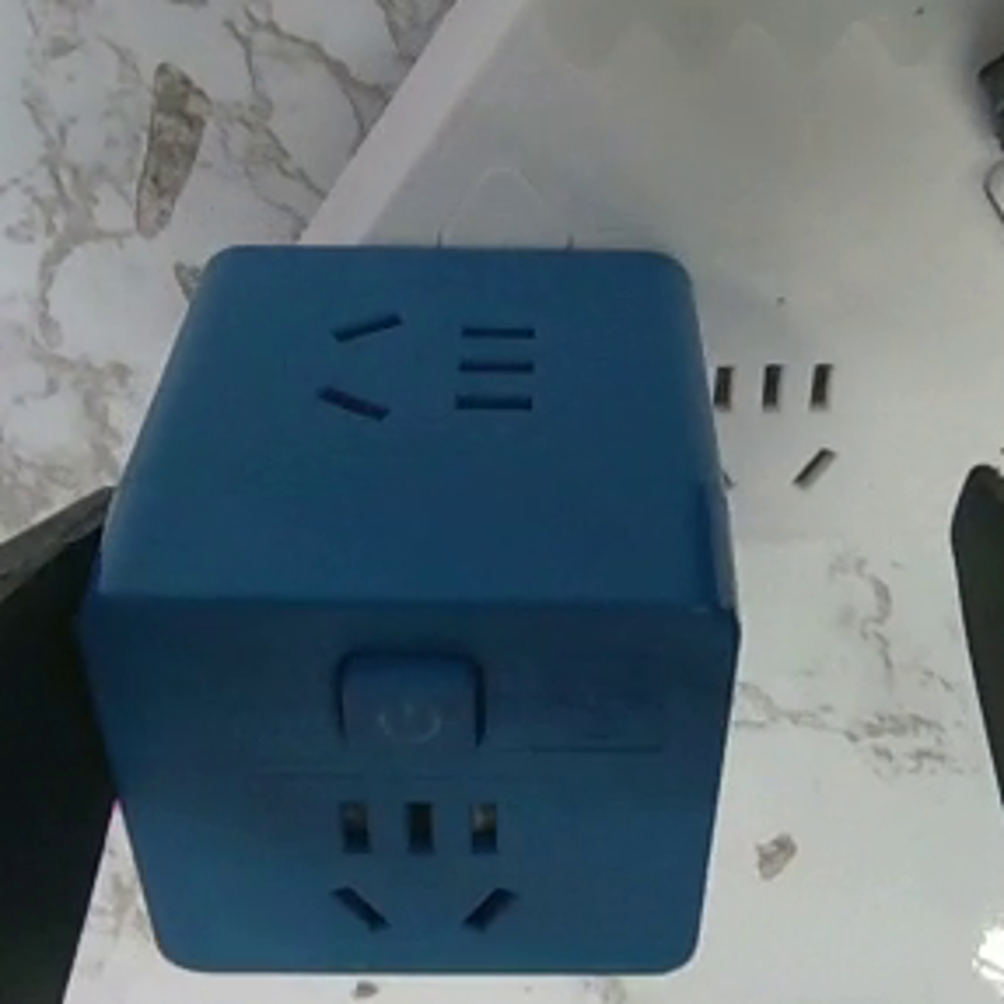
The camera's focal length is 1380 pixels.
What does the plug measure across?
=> Probably around 0.055 m.
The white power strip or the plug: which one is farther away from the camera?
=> The more distant is the white power strip.
